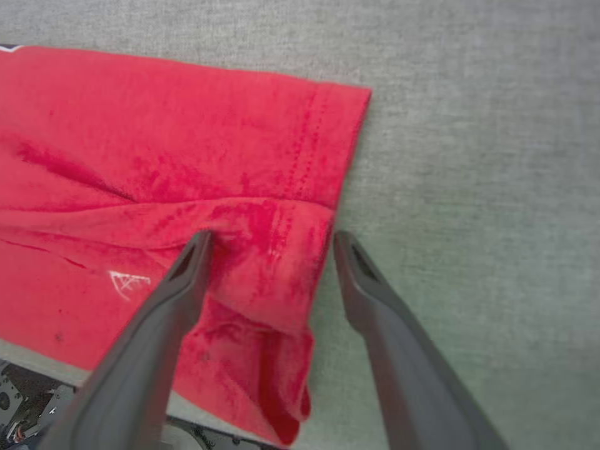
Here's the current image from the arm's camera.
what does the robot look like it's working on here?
folding or picking up cloth
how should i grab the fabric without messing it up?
pinch it gently near an edge and lift slowly so it doesn't bunch up.
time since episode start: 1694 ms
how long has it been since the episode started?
it's been 1694 ms since the episode started.
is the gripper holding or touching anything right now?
its fingers are open around the edge of the red fabric, and the left one seems to be over or touching it.
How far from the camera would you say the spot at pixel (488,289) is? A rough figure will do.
Somewhere near 11cm.
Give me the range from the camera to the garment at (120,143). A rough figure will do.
12cm or so.
